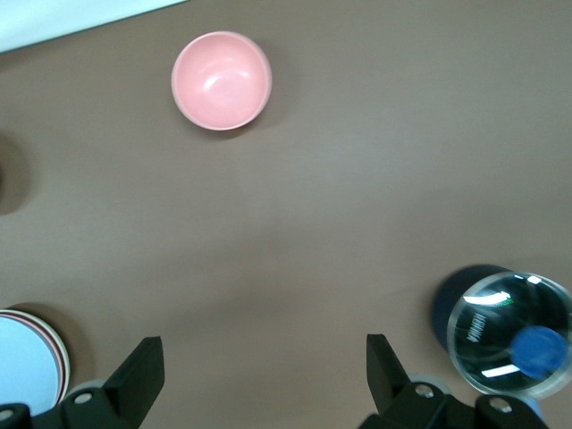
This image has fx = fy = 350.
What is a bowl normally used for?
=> Holding or serving food
What distance separates the blue plate at pixel (22, 366) from the point at (542, 359)? Reply in plain English.
=> The distance is about 742 millimetres.
How far from the camera would you say the point at (243, 21) is? Reply in plain English.
=> It's about 521 millimetres away.
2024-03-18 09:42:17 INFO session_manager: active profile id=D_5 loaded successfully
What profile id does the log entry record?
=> D_5
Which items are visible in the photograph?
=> Pink bowl, light blue round item with layered rims, dark cylindrical object with a clear end, black gripper fingers
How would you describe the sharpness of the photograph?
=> The image is slightly soft, although the main objects remain clearly discernible.
I'd like the distance from the camera to the blue plate at pixel (22, 366). Reply in plain English.
=> Estimated at 544 millimetres.
